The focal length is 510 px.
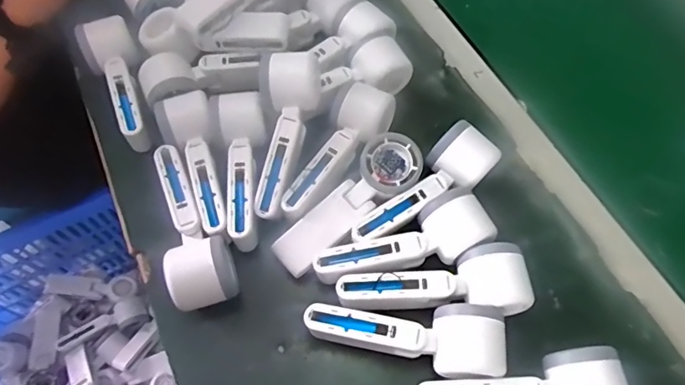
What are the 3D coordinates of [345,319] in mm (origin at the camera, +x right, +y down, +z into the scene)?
(2, 108, 430)

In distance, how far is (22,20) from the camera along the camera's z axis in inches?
24.03

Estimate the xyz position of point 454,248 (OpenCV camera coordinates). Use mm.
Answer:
(101, 50, 455)

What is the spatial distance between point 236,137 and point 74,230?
22.21 inches

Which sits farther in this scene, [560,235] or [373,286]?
[560,235]

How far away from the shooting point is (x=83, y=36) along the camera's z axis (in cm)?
56.0

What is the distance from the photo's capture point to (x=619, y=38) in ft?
4.208

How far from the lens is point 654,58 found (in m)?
1.266

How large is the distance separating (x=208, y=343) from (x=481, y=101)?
384 mm

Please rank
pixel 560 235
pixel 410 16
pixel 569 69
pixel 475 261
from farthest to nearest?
1. pixel 569 69
2. pixel 410 16
3. pixel 560 235
4. pixel 475 261

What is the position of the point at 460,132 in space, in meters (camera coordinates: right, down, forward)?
(0.114, -0.058, 0.486)

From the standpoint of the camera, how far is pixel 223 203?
0.475 metres

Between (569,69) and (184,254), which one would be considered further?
(569,69)

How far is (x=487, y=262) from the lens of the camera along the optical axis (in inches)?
16.96

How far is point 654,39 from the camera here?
1.250 metres

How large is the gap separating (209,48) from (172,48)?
4.0cm

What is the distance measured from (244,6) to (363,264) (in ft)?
1.042

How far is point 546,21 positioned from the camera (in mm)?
1327

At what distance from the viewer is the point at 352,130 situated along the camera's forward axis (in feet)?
1.710

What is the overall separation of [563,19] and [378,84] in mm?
976

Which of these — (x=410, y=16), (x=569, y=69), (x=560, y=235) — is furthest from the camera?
(x=569, y=69)

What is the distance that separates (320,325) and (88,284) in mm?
734

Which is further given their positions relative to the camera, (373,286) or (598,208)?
(598,208)
